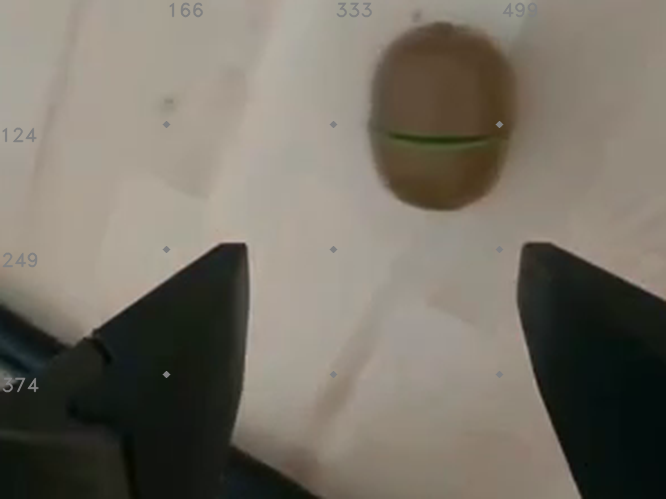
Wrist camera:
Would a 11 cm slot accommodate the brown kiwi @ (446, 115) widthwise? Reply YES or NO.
YES
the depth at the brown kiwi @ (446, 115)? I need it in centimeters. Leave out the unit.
24.0
